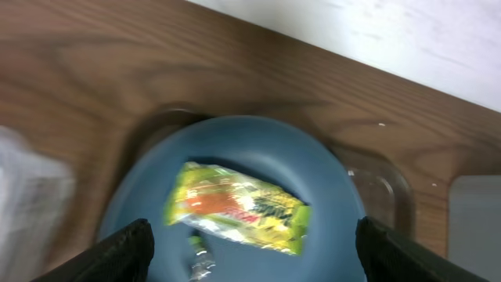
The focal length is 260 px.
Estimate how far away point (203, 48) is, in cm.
26.8
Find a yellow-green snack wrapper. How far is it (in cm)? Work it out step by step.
Pixel: (239, 207)
Endpoints: (173, 190), (307, 223)
Apparent size = sqrt((307 - 173)^2 + (223 - 190)^2) = 138 px
Actual size: about 12.2 cm
Distance from the camera = focal length * actual size / apparent size = 260 * 12.2 / 138 = 23.0 cm
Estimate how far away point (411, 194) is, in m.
0.288
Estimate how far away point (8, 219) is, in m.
0.152
